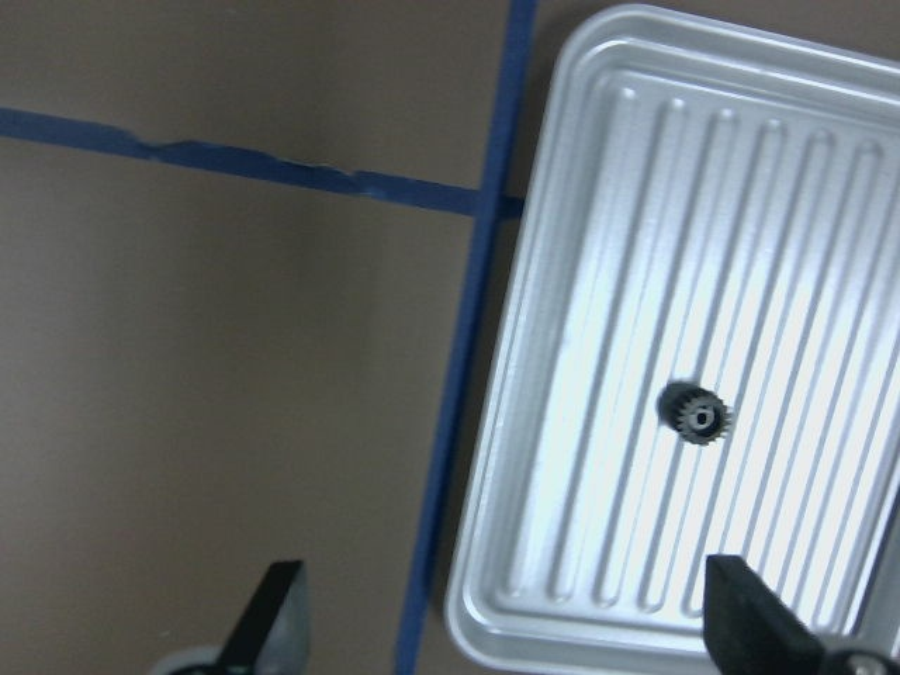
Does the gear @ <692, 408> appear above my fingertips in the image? yes
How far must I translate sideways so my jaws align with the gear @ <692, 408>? 8.1 cm to the right
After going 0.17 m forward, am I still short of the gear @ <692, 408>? no
